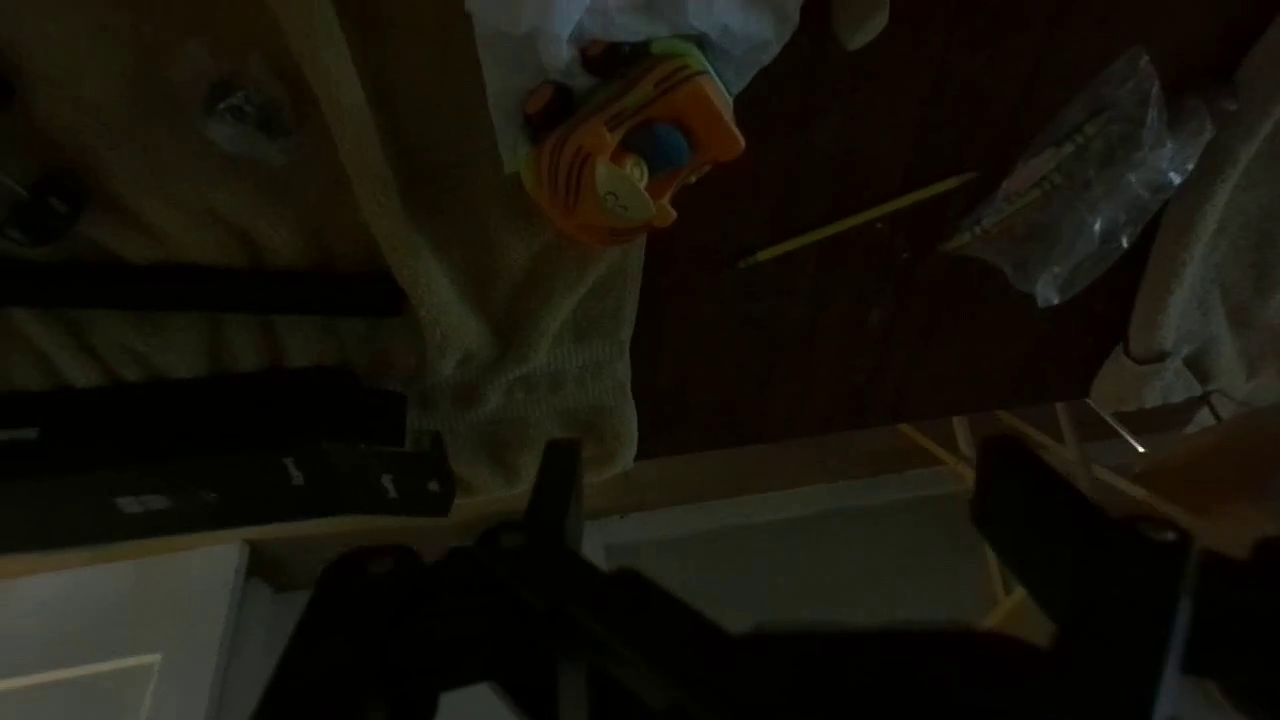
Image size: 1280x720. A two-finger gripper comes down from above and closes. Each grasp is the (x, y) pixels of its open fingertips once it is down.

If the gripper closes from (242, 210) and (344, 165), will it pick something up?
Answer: No

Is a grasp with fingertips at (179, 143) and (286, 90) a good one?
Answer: Yes

